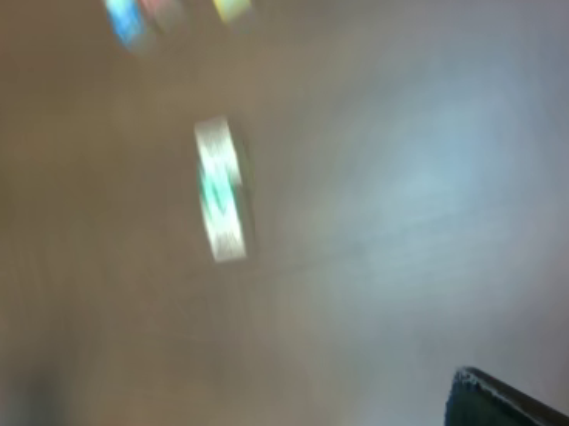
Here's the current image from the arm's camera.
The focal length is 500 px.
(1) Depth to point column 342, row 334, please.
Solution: 40.9 centimetres
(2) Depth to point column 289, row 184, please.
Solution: 43.0 centimetres
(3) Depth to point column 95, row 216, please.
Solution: 48.9 centimetres
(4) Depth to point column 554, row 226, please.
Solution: 37.2 centimetres
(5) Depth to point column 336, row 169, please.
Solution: 41.9 centimetres
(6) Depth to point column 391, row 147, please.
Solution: 40.7 centimetres
